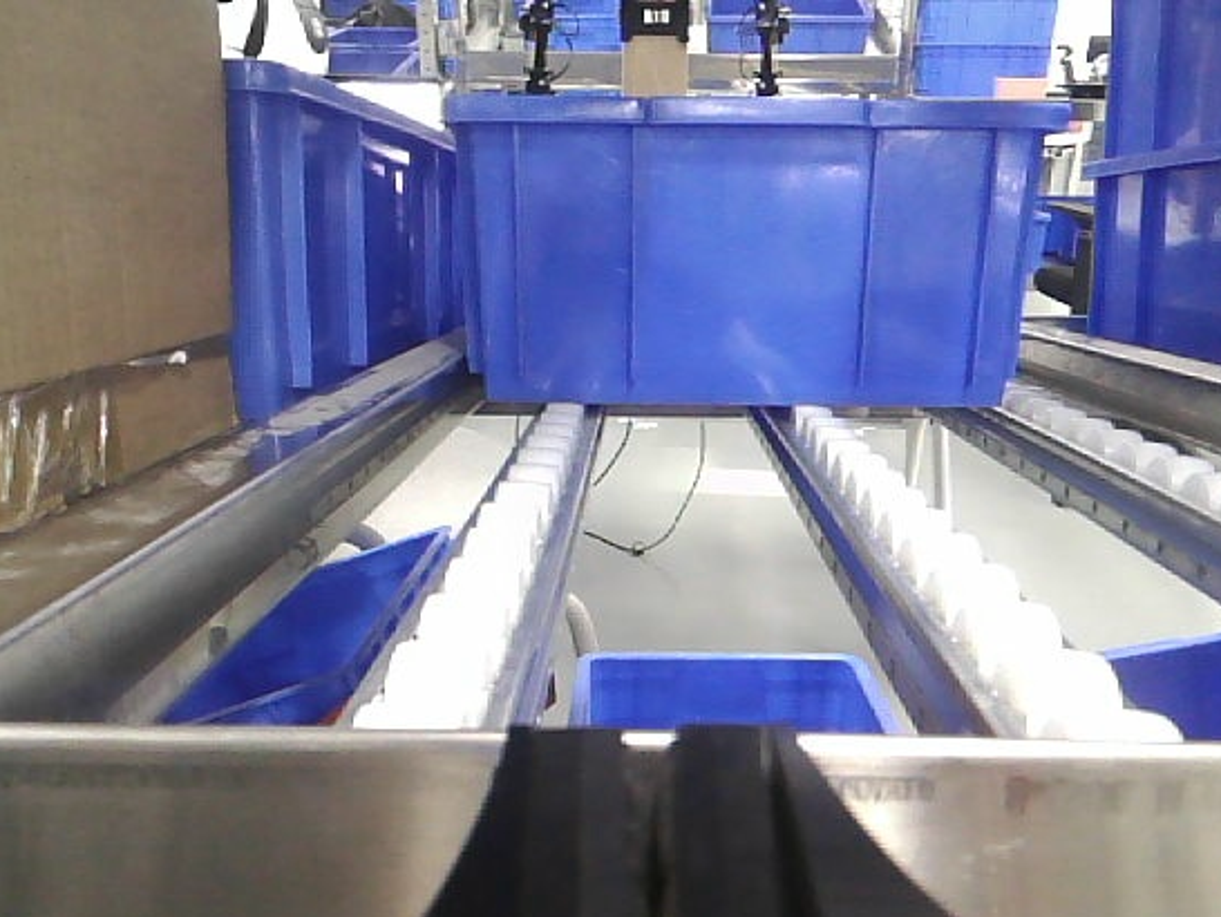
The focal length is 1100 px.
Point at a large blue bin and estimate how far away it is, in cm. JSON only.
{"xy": [752, 249], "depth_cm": 64.9}
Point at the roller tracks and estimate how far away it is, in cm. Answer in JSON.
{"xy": [495, 582], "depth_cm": 35.7}
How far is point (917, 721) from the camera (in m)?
0.335
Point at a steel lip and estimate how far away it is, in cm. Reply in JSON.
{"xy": [195, 897], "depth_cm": 18.1}
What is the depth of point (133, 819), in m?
0.184
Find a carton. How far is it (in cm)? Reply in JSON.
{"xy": [70, 249], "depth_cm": 38.7}
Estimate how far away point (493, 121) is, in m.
0.627
